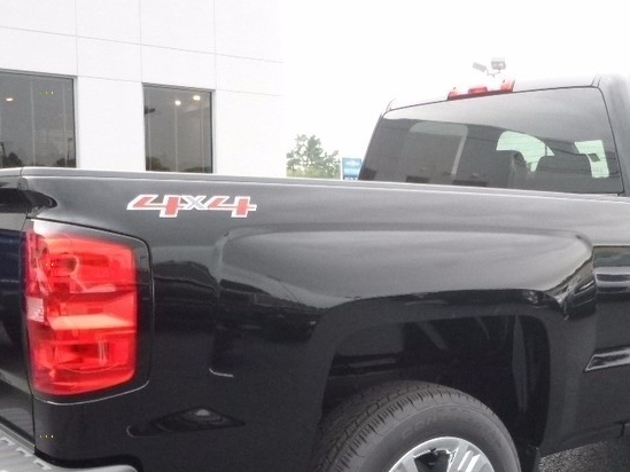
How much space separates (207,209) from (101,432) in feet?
1.98

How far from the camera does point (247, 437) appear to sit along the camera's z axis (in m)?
2.21

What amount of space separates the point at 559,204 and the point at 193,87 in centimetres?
1487

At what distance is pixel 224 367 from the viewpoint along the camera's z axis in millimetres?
2152

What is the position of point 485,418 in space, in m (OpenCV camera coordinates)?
(0.54, 0.58, 2.58)

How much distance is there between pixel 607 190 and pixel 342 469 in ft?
5.54

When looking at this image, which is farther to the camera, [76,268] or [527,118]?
[527,118]

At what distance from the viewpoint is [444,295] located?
98.4 inches

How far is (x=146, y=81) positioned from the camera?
16.5 m

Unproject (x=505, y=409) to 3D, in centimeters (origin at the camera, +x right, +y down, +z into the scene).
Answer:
(70, 64, 299)

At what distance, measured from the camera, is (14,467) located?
6.85 feet

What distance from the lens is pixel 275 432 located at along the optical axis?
7.37 feet

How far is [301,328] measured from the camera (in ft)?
7.36

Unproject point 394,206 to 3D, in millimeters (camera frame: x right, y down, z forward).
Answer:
(236, -86, 2488)

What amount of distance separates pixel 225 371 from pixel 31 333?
18.6 inches

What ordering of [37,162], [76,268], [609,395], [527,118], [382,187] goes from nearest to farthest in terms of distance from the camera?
[76,268] → [382,187] → [609,395] → [527,118] → [37,162]

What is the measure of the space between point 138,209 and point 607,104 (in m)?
2.12

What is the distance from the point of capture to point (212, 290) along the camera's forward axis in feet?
6.99

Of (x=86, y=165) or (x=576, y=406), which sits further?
(x=86, y=165)

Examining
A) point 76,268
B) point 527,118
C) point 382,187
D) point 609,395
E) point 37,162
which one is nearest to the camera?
point 76,268

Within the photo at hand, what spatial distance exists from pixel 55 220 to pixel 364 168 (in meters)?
2.72

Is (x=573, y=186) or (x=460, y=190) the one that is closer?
(x=460, y=190)

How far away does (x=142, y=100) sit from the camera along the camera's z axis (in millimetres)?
16540
